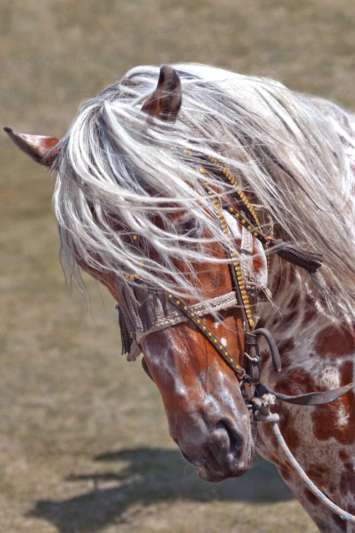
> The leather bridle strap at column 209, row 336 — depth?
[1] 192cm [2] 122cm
[2]
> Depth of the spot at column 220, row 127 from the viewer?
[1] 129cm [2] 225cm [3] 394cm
[1]
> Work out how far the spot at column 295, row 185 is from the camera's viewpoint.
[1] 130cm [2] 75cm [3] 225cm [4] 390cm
[1]
